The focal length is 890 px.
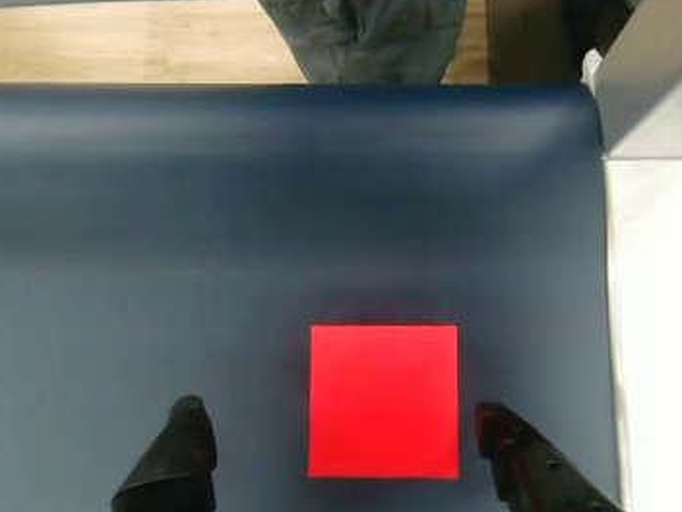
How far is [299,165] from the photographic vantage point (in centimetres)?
21.3

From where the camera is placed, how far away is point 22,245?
0.703 ft

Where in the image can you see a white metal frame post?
(669, 326)

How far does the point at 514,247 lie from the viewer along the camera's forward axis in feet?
0.67

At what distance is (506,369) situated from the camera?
0.20 meters

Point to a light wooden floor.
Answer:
(99, 41)

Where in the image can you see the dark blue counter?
(22, 247)

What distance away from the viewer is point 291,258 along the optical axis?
20.8 centimetres

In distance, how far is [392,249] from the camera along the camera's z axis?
20.7 cm

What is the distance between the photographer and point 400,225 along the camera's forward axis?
20.8 cm
